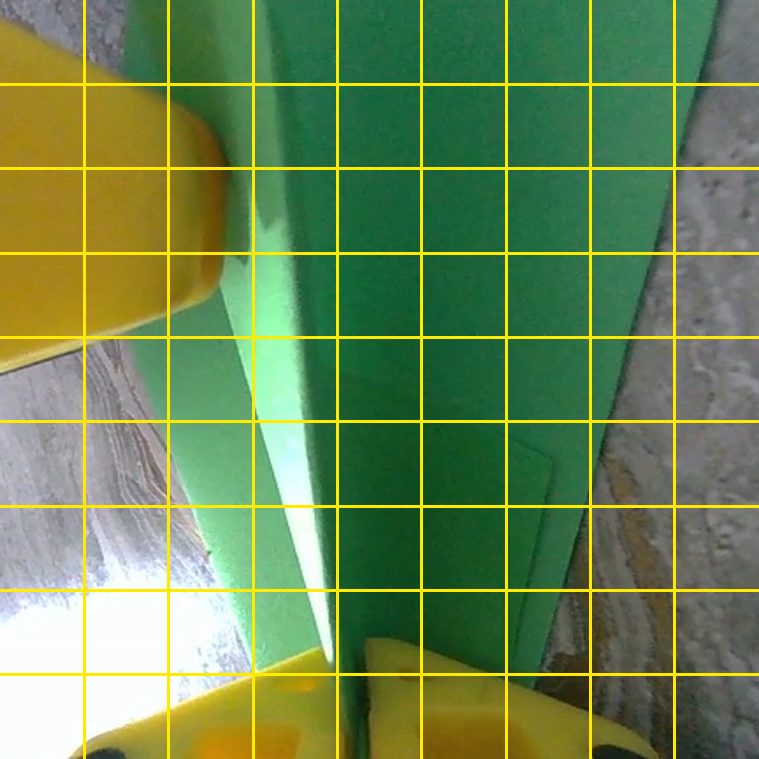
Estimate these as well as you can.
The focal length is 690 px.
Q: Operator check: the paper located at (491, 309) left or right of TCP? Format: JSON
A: {"result": "right"}
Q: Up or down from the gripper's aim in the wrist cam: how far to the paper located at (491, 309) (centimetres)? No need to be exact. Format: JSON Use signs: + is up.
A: {"up_cm": 5}
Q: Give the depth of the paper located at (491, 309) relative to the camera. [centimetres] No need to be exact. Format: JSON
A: {"result_cm": 8}
